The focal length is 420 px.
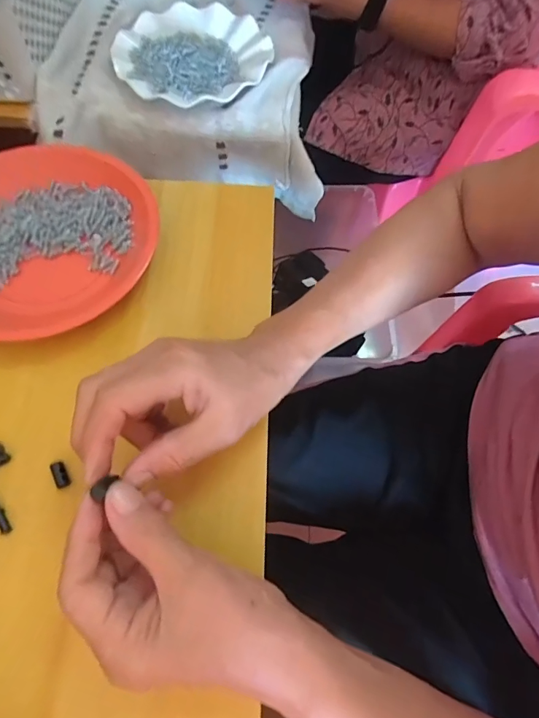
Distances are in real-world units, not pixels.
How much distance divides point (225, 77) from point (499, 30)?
1.063 feet

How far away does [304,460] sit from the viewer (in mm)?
432

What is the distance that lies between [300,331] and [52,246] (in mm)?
231

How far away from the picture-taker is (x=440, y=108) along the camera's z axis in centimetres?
58.4

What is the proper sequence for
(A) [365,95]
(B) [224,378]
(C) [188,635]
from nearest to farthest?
1. (C) [188,635]
2. (B) [224,378]
3. (A) [365,95]

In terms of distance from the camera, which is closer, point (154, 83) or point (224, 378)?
point (224, 378)

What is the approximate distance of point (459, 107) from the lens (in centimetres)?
59.2

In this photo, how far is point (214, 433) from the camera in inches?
9.44

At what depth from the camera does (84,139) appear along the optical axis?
18.55 inches

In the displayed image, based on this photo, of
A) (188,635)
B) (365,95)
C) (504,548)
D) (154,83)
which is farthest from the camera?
(365,95)

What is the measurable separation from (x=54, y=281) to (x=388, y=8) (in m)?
0.51

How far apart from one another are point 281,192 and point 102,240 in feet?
0.89

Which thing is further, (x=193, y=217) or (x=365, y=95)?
(x=365, y=95)

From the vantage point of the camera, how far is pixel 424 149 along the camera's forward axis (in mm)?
623

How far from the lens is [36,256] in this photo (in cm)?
35.2

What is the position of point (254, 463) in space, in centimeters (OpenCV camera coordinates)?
(-1.1, 7.7, 30.4)

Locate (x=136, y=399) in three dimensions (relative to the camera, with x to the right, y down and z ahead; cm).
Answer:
(-6.9, 2.1, 21.6)

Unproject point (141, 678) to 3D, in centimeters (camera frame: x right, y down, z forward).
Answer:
(-5.8, 14.5, 18.9)

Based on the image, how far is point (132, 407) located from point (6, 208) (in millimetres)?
277

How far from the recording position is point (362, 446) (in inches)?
16.94

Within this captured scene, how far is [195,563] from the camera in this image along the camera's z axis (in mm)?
209

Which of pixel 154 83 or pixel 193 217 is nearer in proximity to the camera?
pixel 193 217

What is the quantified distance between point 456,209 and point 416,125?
36.0cm
